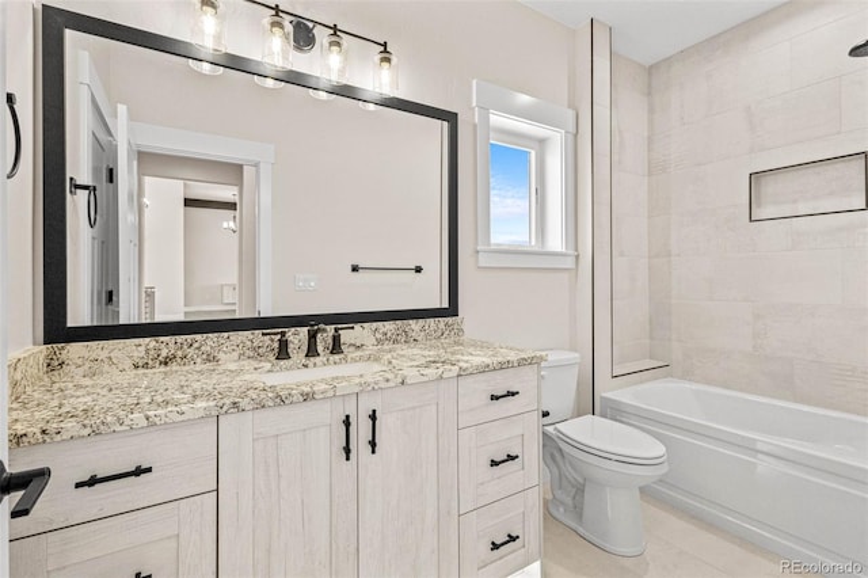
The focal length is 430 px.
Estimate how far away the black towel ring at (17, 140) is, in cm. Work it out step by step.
Edge pixels: (13, 92), (13, 177)
True size ≈ 17.3 cm
Size in pixels = 177 - 92 = 85 px
Depth = focal length · true size / size in pixels = 430 · 17.3 / 85 = 87.5 cm
